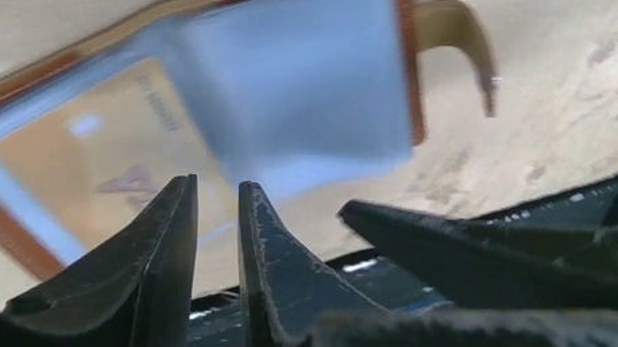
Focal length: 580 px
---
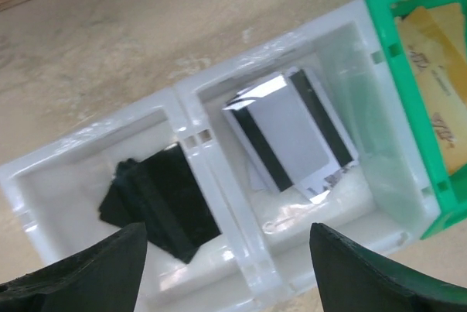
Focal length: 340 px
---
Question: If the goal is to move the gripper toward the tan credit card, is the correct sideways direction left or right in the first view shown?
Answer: left

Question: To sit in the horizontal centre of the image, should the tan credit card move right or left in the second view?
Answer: left

